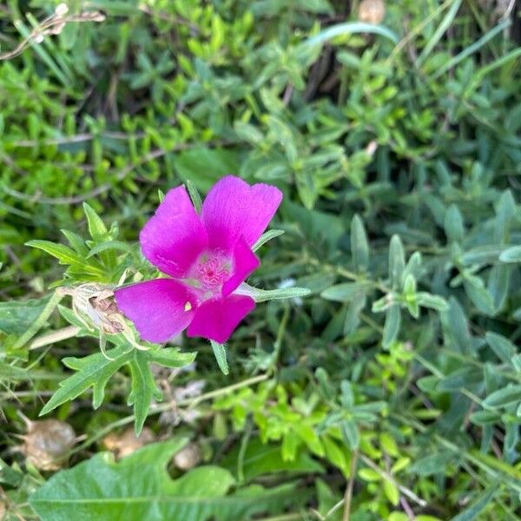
Q: Can I get the width of the pink petal located at [174, 234]? No need to be exact. Reply in plain English.
A: Something like 0.02 meters.
Q: the plant stem located at [168, 407] vs the green leaf located at [108, 367], which is further away
Reply in plain English.
A: It would be the plant stem.
Q: For the dried seed pod located at [48, 443] and the callirhoe involucrata flower located at [200, 262], which is farther from the camera? Reply in plain English.
A: The dried seed pod is the farther one.
